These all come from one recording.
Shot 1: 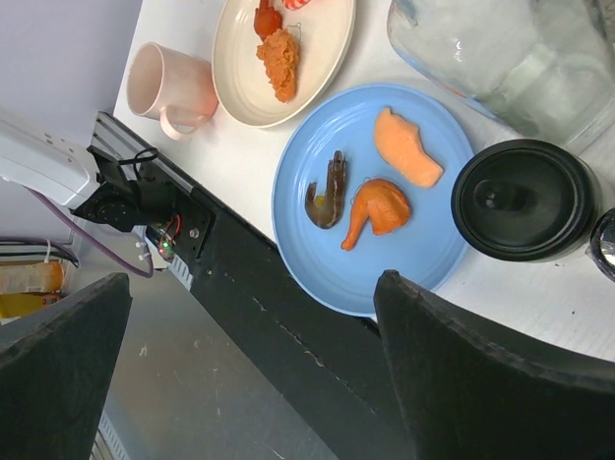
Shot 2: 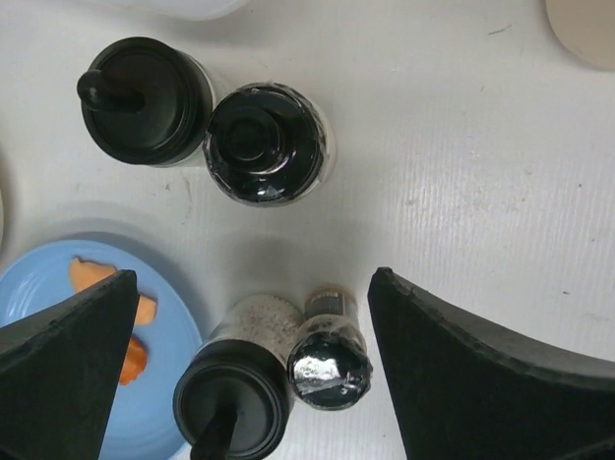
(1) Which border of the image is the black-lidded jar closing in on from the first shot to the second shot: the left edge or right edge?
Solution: left edge
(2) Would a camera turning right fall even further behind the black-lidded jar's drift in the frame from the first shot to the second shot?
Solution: yes
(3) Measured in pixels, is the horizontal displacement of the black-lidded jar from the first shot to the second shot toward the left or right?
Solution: left
